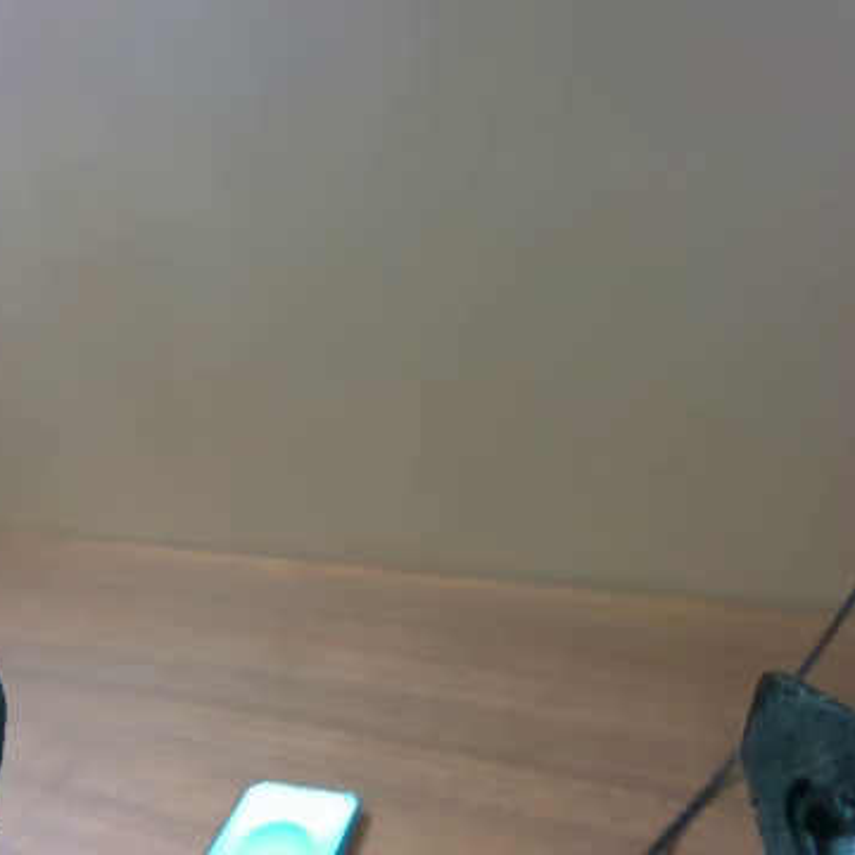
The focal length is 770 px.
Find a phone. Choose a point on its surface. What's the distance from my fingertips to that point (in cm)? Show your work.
Where the fingertips would meet: at (373, 708), depth ≈ 9.5 cm
Phone: at (290, 820), depth ≈ 41.2 cm
Ahead = object depth - fingertip depth = 41.2 - 9.5 = 31.7 cm
Right of the fingertips ≈ -4.5 cm
Down from the fingertips ≈ 17.8 cm
Total distance = √(ahead² + right² + down²) = √(31.7² + (-4.5)² + 17.8²) = 36.6 cm
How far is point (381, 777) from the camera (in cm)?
45.0
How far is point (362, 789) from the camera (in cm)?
44.3
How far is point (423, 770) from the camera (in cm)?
45.4
